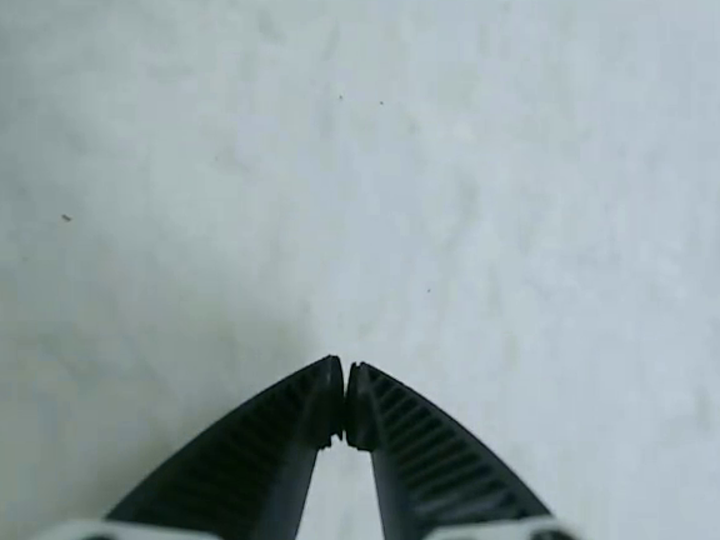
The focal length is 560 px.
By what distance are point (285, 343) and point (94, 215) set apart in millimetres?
58

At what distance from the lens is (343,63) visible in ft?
0.551

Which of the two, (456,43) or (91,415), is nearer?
(91,415)

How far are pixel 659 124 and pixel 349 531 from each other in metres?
0.160

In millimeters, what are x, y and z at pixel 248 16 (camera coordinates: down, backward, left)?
(-73, -165, 32)

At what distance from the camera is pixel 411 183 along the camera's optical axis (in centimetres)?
16.4

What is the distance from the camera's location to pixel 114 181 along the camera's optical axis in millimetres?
146

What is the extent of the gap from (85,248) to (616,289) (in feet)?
0.490

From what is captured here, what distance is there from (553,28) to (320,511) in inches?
6.50

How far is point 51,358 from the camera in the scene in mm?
135

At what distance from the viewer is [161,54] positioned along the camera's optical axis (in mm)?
156

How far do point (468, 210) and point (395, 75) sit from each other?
4.6cm

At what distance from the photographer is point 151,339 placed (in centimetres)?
14.0

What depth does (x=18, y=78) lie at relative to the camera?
5.81 inches

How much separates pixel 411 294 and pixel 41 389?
94 mm

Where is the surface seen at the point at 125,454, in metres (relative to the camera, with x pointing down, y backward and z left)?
(0.043, -0.133, 0.055)

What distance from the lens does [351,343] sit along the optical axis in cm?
15.1

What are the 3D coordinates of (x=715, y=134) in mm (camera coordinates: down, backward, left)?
(-46, -192, -121)

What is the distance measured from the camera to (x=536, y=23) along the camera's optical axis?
18.6cm
